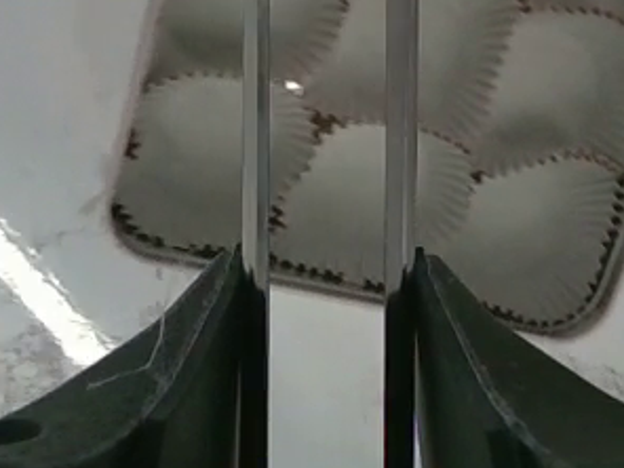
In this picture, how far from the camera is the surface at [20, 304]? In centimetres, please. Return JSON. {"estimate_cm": 32.0}
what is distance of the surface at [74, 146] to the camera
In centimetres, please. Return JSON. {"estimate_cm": 30.2}
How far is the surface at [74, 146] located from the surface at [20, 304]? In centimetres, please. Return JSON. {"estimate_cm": 6.6}
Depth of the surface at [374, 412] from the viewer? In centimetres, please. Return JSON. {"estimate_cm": 36.1}
